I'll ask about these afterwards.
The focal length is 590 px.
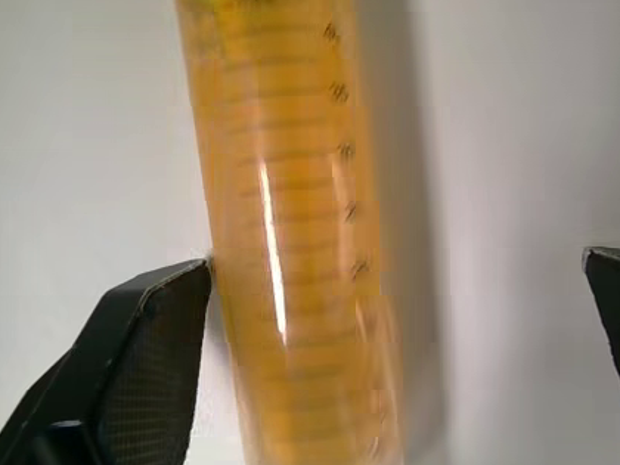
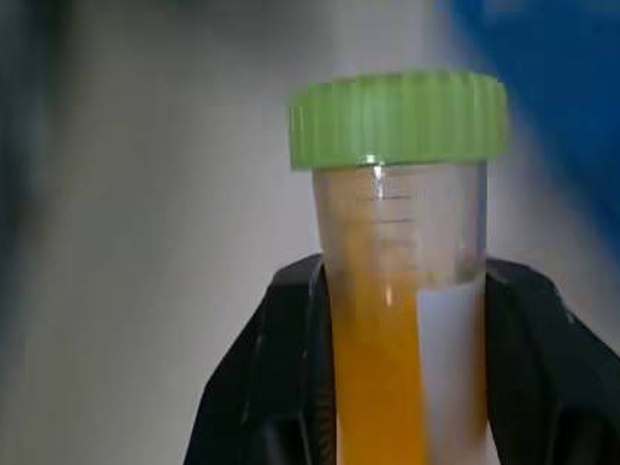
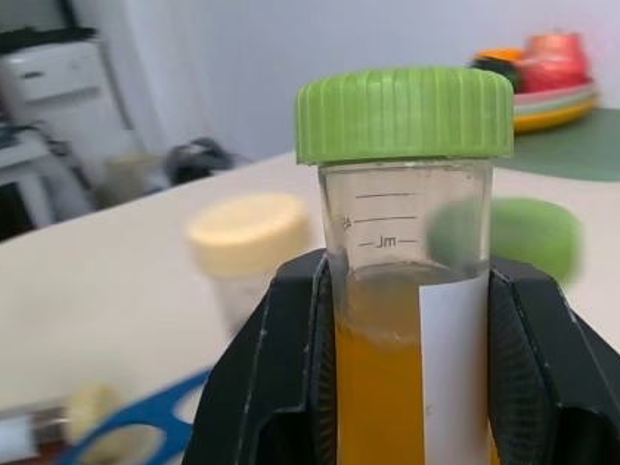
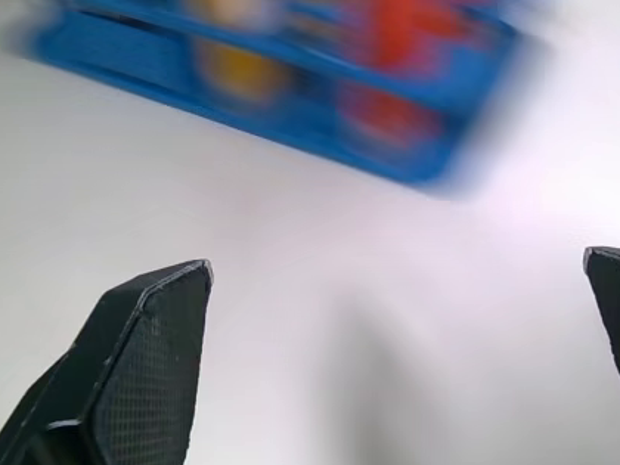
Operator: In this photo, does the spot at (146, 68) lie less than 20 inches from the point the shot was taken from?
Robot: Yes
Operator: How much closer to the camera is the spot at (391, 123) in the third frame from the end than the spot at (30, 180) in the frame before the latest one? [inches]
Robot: 46.5 inches
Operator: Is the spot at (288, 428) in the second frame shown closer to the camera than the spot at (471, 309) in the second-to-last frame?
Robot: Yes
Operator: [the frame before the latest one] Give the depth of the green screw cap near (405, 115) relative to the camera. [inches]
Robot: 3.0 inches
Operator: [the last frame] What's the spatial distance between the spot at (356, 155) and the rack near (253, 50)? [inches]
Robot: 2.2 inches
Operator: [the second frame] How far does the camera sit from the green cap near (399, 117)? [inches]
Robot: 3.0 inches
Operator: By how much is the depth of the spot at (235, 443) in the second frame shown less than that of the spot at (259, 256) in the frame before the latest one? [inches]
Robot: 3.5 inches
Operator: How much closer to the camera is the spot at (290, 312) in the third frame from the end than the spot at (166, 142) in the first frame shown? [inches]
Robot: 1.3 inches
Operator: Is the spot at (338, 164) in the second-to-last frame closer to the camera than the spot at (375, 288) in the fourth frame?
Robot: Yes
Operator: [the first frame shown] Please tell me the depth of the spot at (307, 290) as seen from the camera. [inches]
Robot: 3.7 inches
